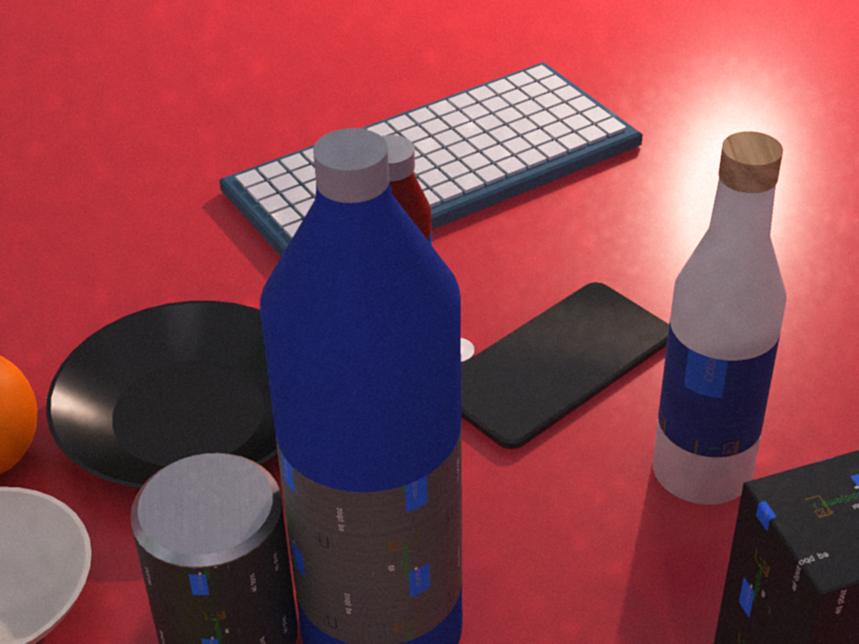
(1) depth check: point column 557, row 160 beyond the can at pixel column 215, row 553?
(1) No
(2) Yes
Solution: (2)
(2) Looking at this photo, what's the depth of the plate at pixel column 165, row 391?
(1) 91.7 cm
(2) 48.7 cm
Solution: (1)
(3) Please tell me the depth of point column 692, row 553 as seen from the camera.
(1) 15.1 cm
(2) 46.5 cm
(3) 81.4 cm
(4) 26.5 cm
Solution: (3)
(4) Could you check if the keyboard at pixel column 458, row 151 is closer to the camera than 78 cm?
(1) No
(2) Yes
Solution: (1)
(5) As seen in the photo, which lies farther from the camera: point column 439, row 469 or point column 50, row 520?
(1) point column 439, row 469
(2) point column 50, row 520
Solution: (2)
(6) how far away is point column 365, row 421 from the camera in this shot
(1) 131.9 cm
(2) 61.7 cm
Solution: (2)
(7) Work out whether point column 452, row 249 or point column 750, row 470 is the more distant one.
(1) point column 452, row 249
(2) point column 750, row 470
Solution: (1)
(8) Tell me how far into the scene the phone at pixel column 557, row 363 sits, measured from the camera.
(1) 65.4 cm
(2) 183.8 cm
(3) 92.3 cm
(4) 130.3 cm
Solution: (3)
